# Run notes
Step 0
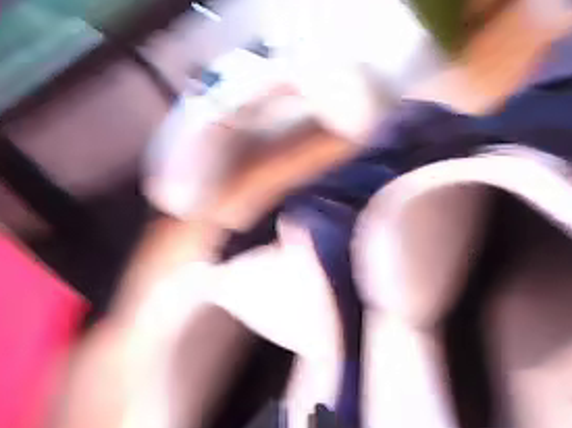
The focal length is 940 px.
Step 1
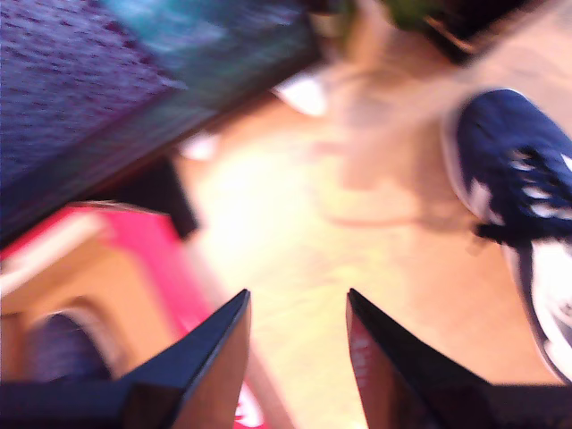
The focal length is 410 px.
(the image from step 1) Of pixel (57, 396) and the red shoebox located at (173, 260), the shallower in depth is pixel (57, 396).
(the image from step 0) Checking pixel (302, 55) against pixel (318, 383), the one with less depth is pixel (318, 383).
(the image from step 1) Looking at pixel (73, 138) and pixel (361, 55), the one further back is pixel (361, 55).
